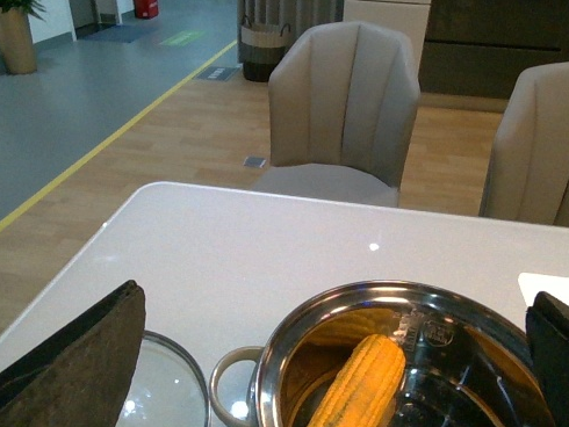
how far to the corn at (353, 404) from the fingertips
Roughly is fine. roughly 303 millimetres
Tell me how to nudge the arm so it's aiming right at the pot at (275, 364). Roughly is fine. The move is 21 millimetres left and 214 millimetres down.
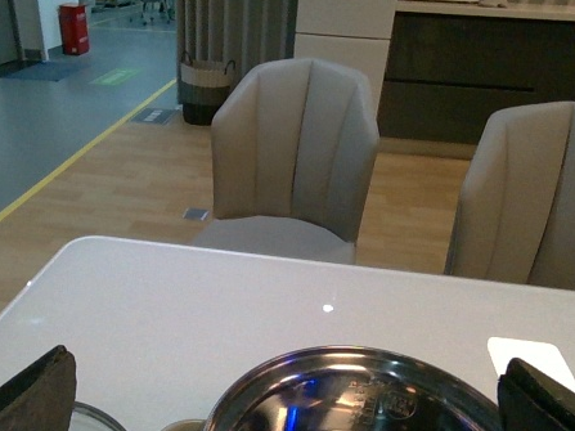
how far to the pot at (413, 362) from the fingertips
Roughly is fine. roughly 334 millimetres
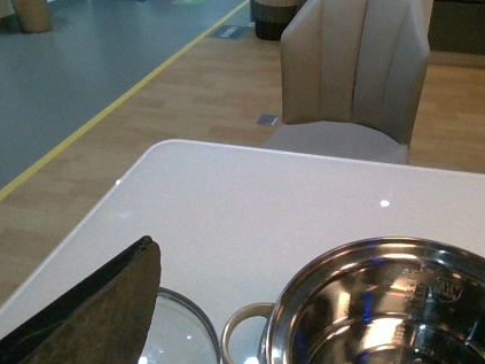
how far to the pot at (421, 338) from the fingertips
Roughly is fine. roughly 370 millimetres
